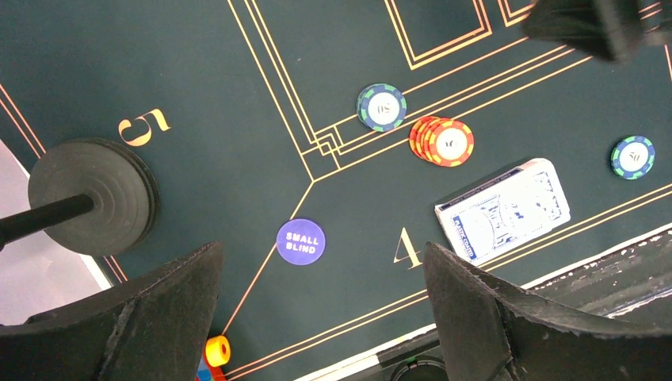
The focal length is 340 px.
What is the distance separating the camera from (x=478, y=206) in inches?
12.38

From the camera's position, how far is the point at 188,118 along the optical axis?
30.6 centimetres

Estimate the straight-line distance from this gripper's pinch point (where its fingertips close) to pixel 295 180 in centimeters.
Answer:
18.0

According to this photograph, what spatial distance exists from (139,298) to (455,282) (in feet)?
0.30

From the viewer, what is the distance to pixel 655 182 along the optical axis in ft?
1.10

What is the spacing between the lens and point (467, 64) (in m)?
0.30

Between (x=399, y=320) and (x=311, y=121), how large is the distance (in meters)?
0.22

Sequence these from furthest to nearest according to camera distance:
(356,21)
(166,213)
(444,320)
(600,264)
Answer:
(600,264), (166,213), (356,21), (444,320)

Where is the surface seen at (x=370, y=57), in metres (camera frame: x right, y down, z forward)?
(0.026, -0.120, 0.301)

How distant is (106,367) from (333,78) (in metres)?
0.27

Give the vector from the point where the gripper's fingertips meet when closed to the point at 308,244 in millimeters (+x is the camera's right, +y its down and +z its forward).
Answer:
(-24, 26, 185)

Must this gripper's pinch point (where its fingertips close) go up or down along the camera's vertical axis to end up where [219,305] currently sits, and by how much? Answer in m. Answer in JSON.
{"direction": "down", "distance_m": 0.089}

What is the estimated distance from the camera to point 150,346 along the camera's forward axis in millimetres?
89

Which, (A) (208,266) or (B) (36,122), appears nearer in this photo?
(A) (208,266)

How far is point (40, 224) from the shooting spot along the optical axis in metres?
0.25

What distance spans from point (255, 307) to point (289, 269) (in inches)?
2.17

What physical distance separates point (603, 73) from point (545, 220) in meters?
0.14

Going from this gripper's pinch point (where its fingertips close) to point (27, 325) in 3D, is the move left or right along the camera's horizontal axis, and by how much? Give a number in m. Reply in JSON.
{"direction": "left", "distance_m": 0.051}

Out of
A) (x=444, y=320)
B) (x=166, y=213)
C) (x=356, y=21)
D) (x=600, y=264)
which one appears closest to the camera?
(x=444, y=320)

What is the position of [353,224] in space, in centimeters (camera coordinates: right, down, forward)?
(1.1, 3.0, 33.3)

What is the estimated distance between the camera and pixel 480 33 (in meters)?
0.30

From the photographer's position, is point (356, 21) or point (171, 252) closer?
point (356, 21)

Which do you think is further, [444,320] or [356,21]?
[356,21]

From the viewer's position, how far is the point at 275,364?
36.3 centimetres

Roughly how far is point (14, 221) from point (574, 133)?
46.0 centimetres

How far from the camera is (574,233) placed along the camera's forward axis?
0.34 m

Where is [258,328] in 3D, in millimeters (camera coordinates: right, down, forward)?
(-86, 140, 353)
